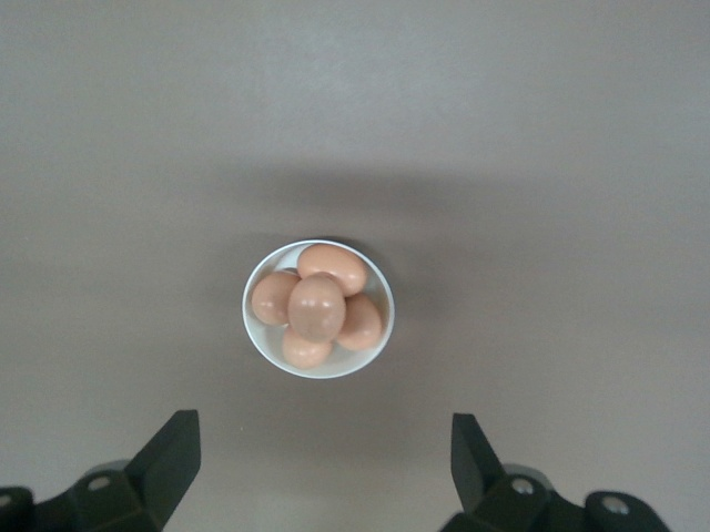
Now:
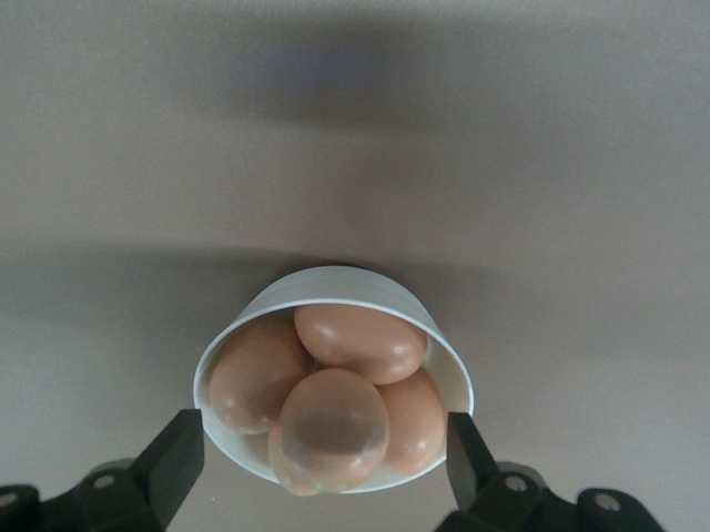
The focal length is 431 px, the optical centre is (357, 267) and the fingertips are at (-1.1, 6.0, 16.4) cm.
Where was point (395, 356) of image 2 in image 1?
[350, 277]
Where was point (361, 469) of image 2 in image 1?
[327, 330]
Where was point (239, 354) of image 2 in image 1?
[269, 278]
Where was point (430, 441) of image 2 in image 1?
[372, 332]
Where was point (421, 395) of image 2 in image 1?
[365, 305]
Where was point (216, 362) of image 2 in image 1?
[258, 282]
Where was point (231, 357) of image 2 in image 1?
[266, 279]
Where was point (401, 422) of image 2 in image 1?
[354, 317]
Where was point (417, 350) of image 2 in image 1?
[362, 275]
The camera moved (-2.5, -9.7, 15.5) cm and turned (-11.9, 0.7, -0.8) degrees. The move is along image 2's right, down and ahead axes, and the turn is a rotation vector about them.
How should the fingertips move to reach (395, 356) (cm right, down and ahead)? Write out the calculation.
Match in image 1: (350, 277)
Lens distortion: small
Corrected for the turn = (350, 277) rotated by (11.9, -0.7, 0.8) degrees = (345, 186)
Parallax in y = 186 − 356 = -170 px
Pixels from centre = 186 − 267 = -81 px
Depth = (focal length × move down − pixels from centre × move ahead) ÷ parallax = (431 × (-9.7) − (-81) × 15.5) ÷ (-170) = (-4180.7 − (-1255.5)) ÷ (-170) = -2925.2 ÷ (-170) = 17.2 cm
Right of the camera = (x − centre x) × depth ÷ focal length = (395 − 357) × 17.2 ÷ 431 = 1.5 cm
Down from the camera = (y − centre y) × depth ÷ focal length = (356 − 267) × 17.2 ÷ 431 = 3.6 cm
From the fingertips = (right, down, depth) − fingertips = (1.5, 3.6, 17.2) − (-1.1, 6.0, 16.4) = (2.6, -2.4, 0.8) cm
If I closed now, would that point be between the fingertips? no
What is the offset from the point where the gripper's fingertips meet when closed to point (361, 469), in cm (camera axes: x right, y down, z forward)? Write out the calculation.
Match in image 1: (327, 330)
Lens distortion: small
Corrected for the turn = (327, 330) rotated by (11.9, -0.7, 0.8) degrees = (322, 240)
Parallax in y = 240 − 469 = -229 px
Pixels from centre = 240 − 267 = -27 px
Depth = (focal length × move down − pixels from centre × move ahead) ÷ parallax = (431 × (-9.7) − (-27) × 15.5) ÷ (-229) = (-4180.7 − (-418.5)) ÷ (-229) = -3762.2 ÷ (-229) = 16.4 cm
Right of the camera = (x − centre x) × depth ÷ focal length = (361 − 357) × 16.4 ÷ 431 = 0.2 cm
Down from the camera = (y − centre y) × depth ÷ focal length = (469 − 267) × 16.4 ÷ 431 = 7.7 cm
From the fingertips = (right, down, depth) − fingertips = (0.2, 7.7, 16.4) − (-1.1, 6.0, 16.4) = (1.3, 1.7, 0.0) cm
If I closed now, would that point be between the fingertips? maybe
